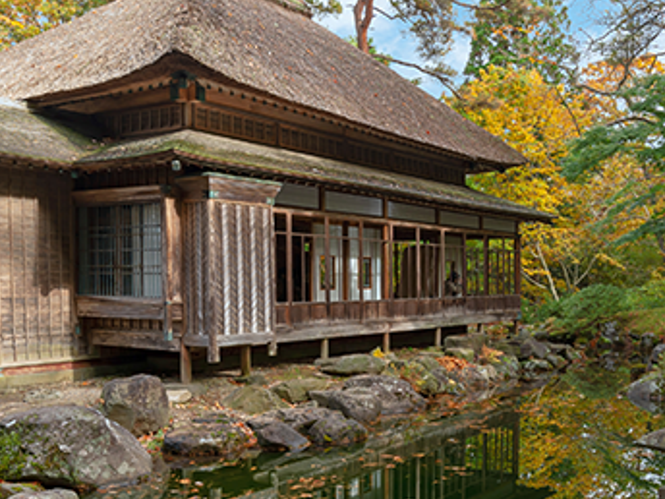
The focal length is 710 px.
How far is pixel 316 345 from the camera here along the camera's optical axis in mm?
15390

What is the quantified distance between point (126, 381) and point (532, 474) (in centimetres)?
556

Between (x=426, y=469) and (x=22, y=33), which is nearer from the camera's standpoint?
(x=426, y=469)

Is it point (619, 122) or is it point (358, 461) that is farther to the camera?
point (619, 122)

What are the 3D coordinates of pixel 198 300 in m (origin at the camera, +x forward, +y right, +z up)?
(12.45, -2.10, -0.89)

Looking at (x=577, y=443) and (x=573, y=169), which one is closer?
(x=577, y=443)

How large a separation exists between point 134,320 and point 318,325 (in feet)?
10.9

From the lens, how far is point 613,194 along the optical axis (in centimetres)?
2243

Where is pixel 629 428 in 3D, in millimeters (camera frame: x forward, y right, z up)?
(10347, 4669, -2821)

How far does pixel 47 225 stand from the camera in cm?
1346

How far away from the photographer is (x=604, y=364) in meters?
17.8

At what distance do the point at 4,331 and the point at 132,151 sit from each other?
3532mm

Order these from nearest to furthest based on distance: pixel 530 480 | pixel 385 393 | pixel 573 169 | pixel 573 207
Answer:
pixel 530 480
pixel 385 393
pixel 573 169
pixel 573 207

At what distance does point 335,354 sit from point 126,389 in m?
6.56

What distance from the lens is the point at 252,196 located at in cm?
1296

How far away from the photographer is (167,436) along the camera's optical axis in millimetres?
9632

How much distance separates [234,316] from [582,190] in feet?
49.2

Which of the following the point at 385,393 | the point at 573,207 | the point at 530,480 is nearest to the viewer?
the point at 530,480

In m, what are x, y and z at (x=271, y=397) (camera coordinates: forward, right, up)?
(11.42, -0.89, -2.34)

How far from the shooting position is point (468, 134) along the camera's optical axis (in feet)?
67.8

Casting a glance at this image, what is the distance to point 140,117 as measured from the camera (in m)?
14.4

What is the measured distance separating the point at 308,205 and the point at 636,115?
30.9 ft

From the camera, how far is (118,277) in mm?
13393
